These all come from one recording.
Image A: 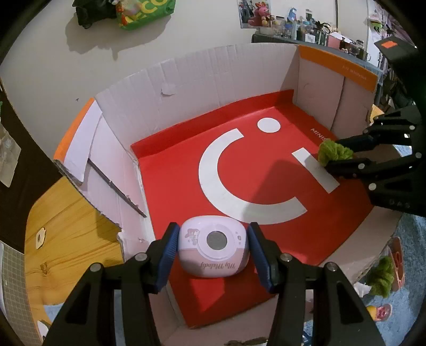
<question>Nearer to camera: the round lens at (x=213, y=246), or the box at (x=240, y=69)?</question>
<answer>round lens</answer>
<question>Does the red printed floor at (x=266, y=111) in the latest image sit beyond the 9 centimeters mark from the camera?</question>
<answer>yes</answer>
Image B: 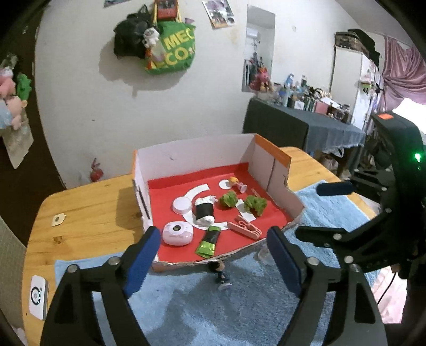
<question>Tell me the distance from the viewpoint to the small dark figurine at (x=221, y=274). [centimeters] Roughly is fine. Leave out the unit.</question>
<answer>21</answer>
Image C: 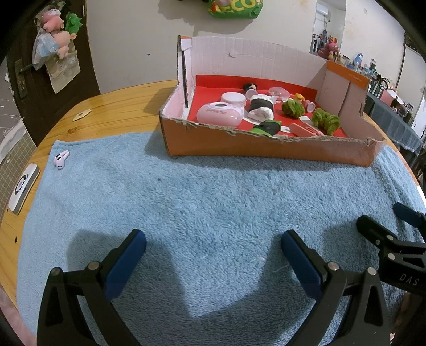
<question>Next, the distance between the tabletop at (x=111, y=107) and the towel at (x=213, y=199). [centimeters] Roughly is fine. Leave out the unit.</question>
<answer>30</answer>
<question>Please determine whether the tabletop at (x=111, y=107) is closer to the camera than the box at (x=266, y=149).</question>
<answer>no</answer>
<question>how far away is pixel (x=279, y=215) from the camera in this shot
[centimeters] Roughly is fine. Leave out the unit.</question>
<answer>12</answer>
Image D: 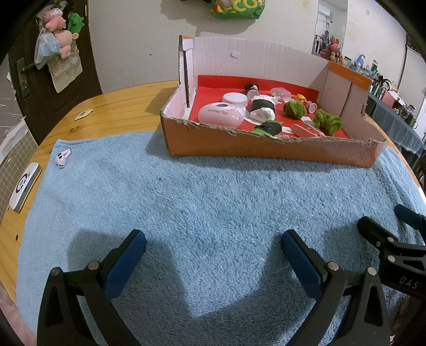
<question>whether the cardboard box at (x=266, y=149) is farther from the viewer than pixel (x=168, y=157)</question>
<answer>no</answer>
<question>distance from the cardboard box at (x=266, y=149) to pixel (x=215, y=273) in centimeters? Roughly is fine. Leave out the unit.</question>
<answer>11</answer>
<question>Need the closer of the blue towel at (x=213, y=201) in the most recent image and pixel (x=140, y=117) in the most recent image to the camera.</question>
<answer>blue towel at (x=213, y=201) in the most recent image</answer>
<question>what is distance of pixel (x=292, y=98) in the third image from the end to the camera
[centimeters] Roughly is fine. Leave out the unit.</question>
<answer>115</answer>
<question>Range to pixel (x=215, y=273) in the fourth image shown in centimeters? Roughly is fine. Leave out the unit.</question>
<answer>9</answer>
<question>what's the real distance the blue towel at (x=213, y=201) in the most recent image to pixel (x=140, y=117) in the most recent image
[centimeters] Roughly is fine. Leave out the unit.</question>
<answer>19</answer>
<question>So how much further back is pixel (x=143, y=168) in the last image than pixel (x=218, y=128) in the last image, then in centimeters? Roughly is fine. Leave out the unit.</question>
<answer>3</answer>
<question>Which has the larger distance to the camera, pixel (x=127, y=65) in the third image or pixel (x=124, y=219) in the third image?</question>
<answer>pixel (x=127, y=65) in the third image</answer>
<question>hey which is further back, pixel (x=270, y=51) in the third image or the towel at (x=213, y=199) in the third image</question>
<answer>pixel (x=270, y=51) in the third image</answer>
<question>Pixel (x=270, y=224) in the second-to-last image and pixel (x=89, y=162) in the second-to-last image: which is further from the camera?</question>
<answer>pixel (x=89, y=162) in the second-to-last image</answer>
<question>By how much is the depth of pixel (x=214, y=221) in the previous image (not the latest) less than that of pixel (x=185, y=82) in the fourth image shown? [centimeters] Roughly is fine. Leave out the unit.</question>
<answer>7</answer>
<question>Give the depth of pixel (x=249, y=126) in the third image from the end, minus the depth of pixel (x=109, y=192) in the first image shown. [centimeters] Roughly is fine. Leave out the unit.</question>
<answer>126</answer>
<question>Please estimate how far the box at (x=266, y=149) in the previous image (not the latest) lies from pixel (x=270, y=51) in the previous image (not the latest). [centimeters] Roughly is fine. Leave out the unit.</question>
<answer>23</answer>
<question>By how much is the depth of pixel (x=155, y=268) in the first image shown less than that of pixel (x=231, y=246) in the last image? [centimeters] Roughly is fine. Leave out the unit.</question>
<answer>4</answer>
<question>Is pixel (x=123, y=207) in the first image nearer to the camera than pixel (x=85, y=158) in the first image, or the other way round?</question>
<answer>pixel (x=85, y=158) in the first image</answer>
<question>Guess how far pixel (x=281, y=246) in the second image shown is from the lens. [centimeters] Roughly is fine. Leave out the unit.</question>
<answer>9</answer>
